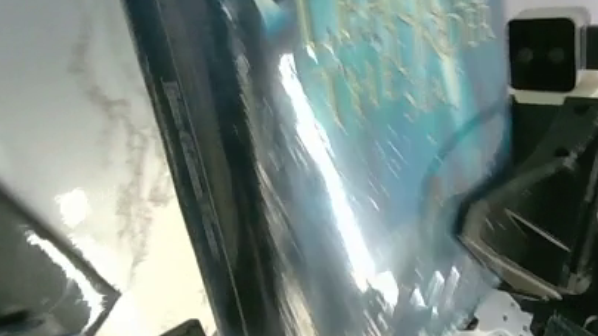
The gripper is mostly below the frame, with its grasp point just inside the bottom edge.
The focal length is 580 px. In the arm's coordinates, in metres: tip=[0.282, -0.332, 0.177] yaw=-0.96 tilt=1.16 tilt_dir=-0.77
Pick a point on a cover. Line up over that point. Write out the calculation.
Cover: at (338, 115)
Where the gripper would land: (307, 301)
Gap right in the picture ≈ 0.033 m
Gap up in the picture ≈ 0.038 m
Picture right, in the arm's axes = (cos(yaw), sin(yaw)) = (cos(-0.96), sin(-0.96)) = (0.574, -0.819)
Picture up, in the arm's axes = (-sin(yaw), cos(yaw)) = (0.819, 0.574)
Move = gap right × picture right + gap up × picture up = 0.033 × (0.574, -0.819) + 0.038 × (0.819, 0.574) = (0.050, -0.005) m
New position = tip + move = (0.282, -0.332) + (0.050, -0.005) = (0.332, -0.337) m
Length of the move = √(0.050² + (-0.005)²) = 0.050 m
Lined up to begin with (within 0.02 m)? 0.050 ≥ 0.02, so no
